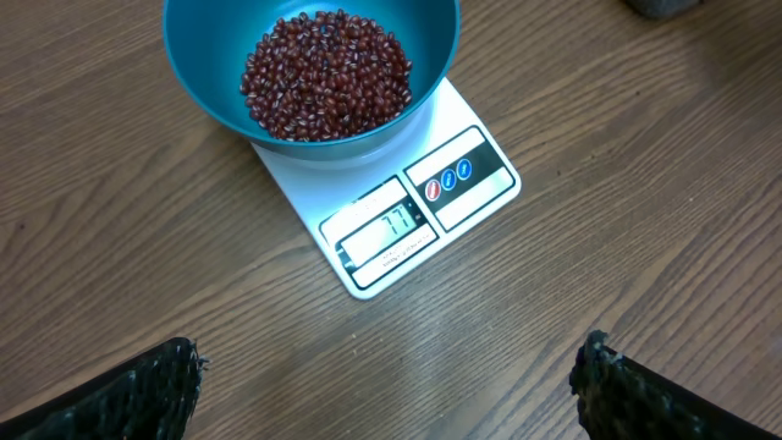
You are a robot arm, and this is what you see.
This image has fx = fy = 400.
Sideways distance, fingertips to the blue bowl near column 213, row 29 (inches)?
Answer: Roughly 4.5 inches left.
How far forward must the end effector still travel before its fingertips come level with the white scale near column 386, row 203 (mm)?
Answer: 189 millimeters forward.
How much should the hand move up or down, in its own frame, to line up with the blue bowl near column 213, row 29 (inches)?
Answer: The gripper's vertical error to the blue bowl near column 213, row 29, expressed in its own frame, is 2.8 inches up.
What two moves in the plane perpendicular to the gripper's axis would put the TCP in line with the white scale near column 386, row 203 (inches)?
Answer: Move the gripper 0.2 inches left and 1.6 inches down.
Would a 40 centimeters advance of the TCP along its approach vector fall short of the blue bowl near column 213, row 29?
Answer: nope
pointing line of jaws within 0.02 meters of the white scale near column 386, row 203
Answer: nope
